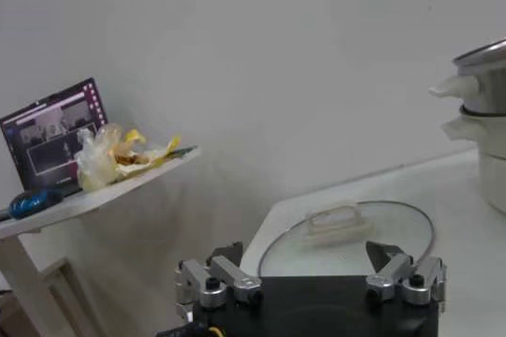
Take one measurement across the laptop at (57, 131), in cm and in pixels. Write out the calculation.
Actual size ≈ 24.2 cm
Edges: (45, 98), (76, 179)
Size in the image = √((76 - 45)² + (179 - 98)²) = 87 px
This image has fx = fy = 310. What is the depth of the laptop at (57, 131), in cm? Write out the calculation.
Distance = focal length · actual size / size in the image = 310 · 24.2 / 87 = 86.2 cm
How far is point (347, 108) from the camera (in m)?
0.745
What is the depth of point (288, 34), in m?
0.723
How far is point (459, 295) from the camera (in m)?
0.327
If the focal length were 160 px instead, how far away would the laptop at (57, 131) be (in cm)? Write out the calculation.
Distance = focal length · actual size / size in the image = 160 · 24.2 / 87 = 44.5 cm
